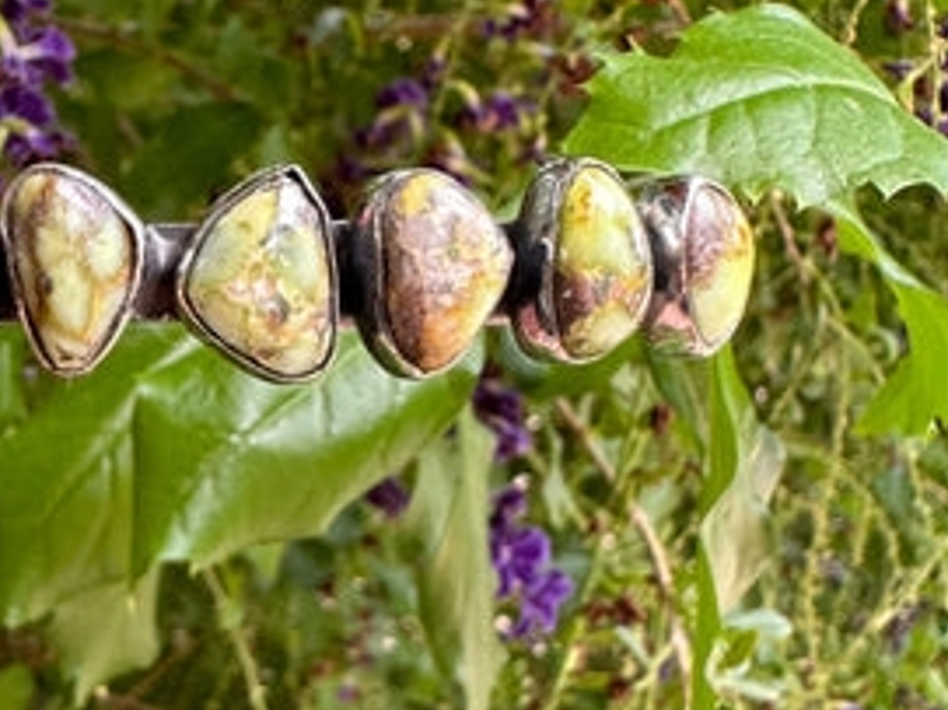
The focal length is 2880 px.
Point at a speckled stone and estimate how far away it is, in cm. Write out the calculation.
Pixel: (264, 278)
Endpoints: (260, 173), (271, 379)
Size in the image = sqrt((271 - 260)^2 + (379 - 173)^2) = 206 px
Real size: about 1.1 cm
Distance from the camera = focal length * real size / size in the image = 2880 * 1.1 / 206 = 15.4 cm
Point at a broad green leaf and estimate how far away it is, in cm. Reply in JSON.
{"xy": [187, 466], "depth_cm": 20.9}
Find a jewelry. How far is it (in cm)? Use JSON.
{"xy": [225, 267], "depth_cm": 15.6}
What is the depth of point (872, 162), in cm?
18.0
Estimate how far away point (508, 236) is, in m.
0.162
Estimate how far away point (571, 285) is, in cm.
16.2
